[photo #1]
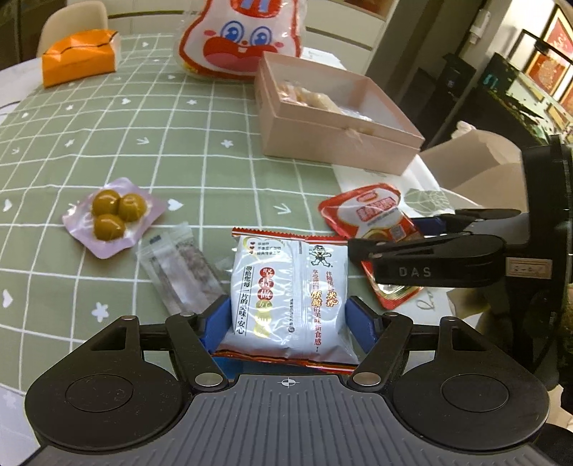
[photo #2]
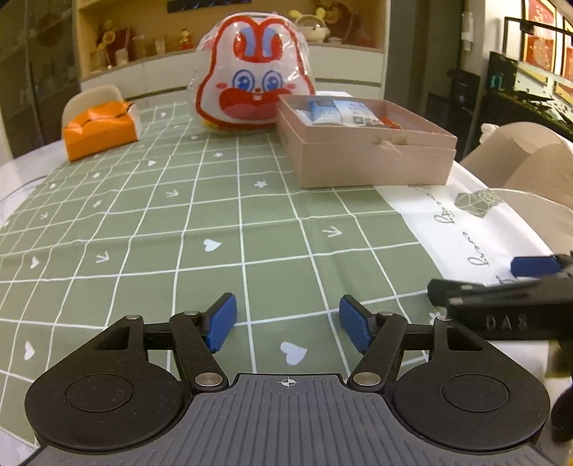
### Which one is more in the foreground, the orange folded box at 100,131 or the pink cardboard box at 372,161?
The pink cardboard box, I think.

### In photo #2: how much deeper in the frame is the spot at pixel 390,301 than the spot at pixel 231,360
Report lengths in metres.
About 0.031 m.

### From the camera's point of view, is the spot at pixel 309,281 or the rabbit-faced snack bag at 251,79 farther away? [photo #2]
The rabbit-faced snack bag at 251,79, I'd say.

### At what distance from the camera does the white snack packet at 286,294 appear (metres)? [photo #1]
Somewhere near 0.146 m.

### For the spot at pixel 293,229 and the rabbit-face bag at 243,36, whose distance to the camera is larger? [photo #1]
The rabbit-face bag at 243,36 is deeper.

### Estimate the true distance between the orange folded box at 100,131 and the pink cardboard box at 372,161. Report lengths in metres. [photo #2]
roughly 0.463 m

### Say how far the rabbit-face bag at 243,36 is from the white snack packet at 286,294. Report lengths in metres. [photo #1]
Just about 0.384 m.

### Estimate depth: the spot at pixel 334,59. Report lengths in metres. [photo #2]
The spot at pixel 334,59 sits about 1.124 m away.

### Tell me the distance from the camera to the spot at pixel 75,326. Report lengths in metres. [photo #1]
0.137 m or so.

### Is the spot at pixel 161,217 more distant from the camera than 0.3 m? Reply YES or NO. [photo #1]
NO

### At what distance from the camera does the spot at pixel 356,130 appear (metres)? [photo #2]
I'd estimate 0.247 m.

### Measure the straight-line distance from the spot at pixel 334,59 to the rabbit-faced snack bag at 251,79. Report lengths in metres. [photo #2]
1.042 m

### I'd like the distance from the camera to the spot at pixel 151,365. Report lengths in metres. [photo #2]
Roughly 0.061 m from the viewpoint.

